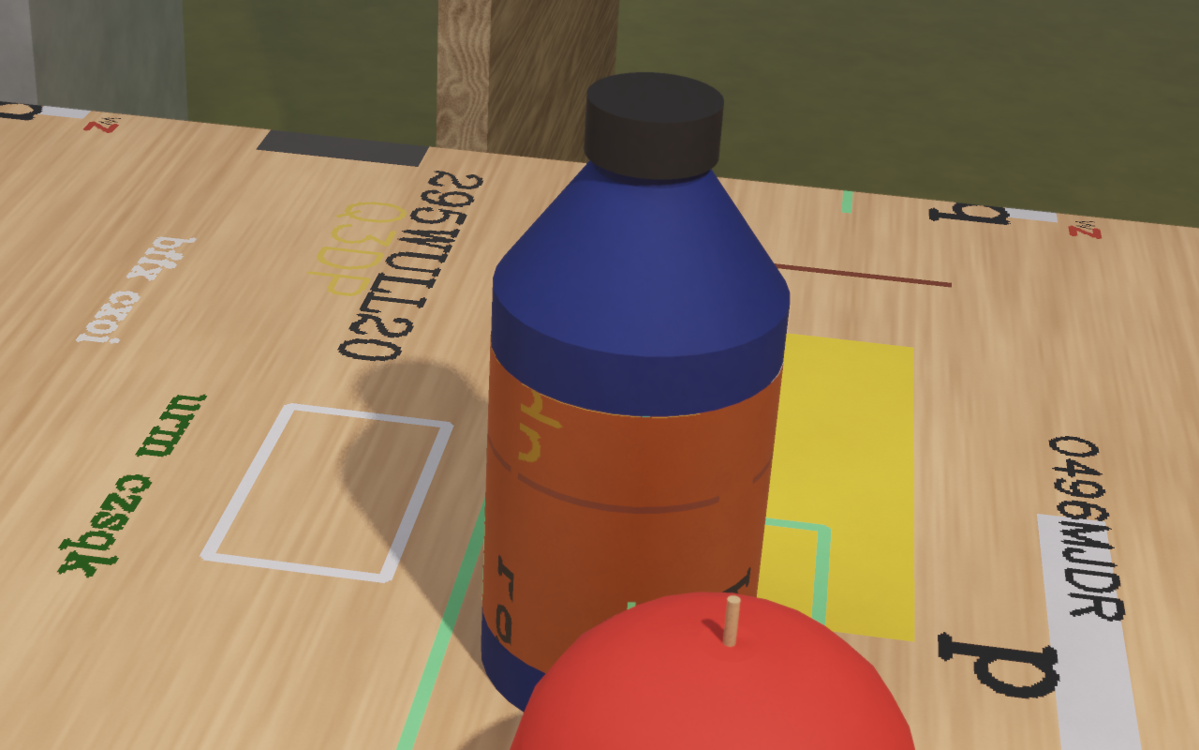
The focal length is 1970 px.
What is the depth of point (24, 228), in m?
0.698
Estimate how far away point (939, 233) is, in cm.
73.7
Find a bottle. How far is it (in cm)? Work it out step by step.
Pixel: (628, 385)
Opposite edges: (489, 389), (779, 398)
Span in the image = √((779 - 489)² + (398 - 389)²) = 290 px
True span ≈ 6.6 cm
Distance from the camera = focal length · true span / span in the image = 1970 · 6.6 / 290 = 44.8 cm
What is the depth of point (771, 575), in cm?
53.6
